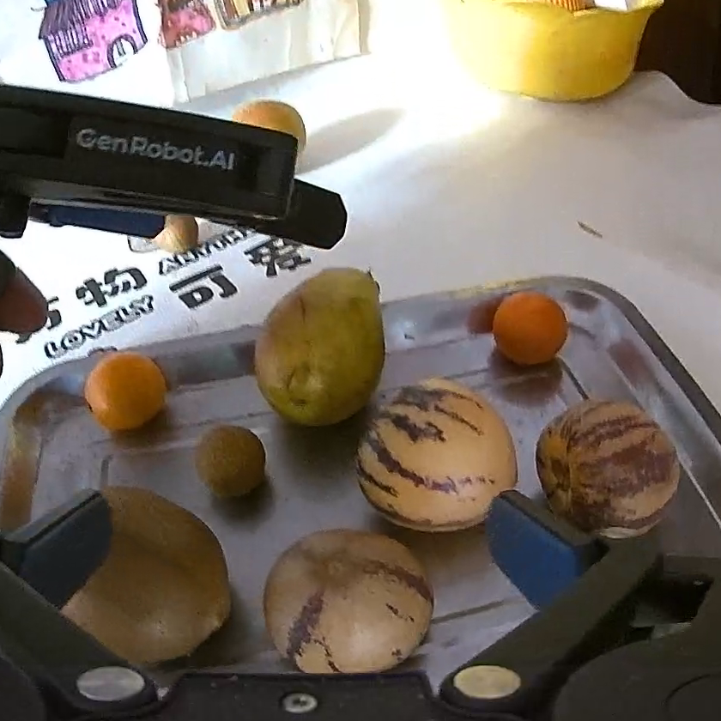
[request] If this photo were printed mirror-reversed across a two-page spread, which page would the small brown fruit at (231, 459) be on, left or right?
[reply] Right
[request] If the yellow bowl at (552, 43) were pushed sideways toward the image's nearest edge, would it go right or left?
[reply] Right
